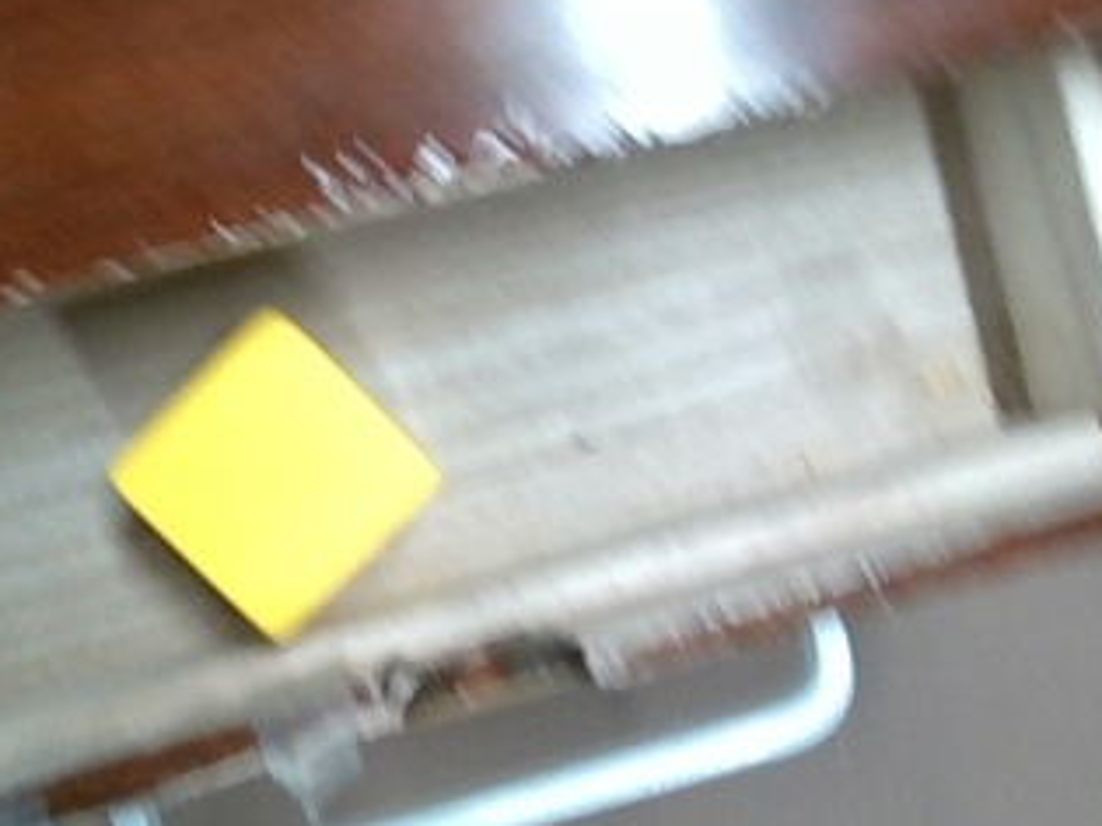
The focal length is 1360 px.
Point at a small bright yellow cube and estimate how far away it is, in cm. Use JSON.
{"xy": [271, 470], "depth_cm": 27.7}
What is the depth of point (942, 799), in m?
0.469
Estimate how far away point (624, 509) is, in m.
0.330
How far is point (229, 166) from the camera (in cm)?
23.7
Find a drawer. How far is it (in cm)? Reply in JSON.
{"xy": [739, 383], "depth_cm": 33.3}
